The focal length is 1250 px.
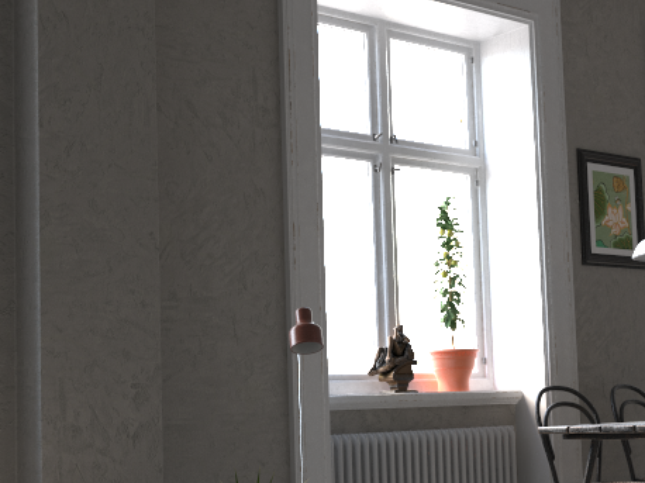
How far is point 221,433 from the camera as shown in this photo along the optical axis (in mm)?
4985

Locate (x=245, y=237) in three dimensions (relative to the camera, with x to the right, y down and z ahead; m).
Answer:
(-0.31, -0.02, 5.17)

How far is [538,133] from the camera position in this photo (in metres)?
6.29

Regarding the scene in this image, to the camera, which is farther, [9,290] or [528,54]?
[528,54]

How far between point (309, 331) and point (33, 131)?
4.98 ft

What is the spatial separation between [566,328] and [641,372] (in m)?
0.66

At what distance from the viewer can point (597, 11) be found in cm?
672

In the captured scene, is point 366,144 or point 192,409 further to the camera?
point 366,144

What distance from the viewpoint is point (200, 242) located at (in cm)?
504

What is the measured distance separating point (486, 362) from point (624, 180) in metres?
1.27

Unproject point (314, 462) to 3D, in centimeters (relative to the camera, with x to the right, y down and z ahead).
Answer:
(-3, 92, 520)

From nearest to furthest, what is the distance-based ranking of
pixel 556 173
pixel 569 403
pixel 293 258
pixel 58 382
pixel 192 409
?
1. pixel 58 382
2. pixel 192 409
3. pixel 293 258
4. pixel 569 403
5. pixel 556 173

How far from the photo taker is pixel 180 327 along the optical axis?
194 inches

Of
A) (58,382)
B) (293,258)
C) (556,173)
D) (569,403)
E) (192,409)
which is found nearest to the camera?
(58,382)

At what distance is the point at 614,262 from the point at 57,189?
127 inches

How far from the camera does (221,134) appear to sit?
517 centimetres

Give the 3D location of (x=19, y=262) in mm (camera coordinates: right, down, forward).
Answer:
(-1073, 78, 4546)

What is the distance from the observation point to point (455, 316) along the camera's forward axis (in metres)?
6.20

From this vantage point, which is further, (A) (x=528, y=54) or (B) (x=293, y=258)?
(A) (x=528, y=54)

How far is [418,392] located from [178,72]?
2.04 meters

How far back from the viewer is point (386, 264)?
609 cm

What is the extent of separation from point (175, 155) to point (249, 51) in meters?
0.60

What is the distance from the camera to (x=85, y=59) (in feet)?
15.2
